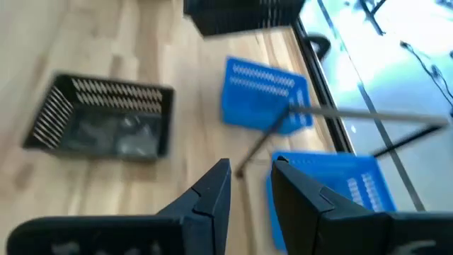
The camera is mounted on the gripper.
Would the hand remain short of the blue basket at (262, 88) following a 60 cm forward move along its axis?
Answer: no
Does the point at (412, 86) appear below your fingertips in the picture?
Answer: no
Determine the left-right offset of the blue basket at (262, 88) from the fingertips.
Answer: right 5.0 cm
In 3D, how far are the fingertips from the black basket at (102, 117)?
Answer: approximately 30.5 cm
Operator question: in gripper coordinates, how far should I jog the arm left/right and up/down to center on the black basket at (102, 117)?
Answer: left 20.0 cm / down 4.8 cm
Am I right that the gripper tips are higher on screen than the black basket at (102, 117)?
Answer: no
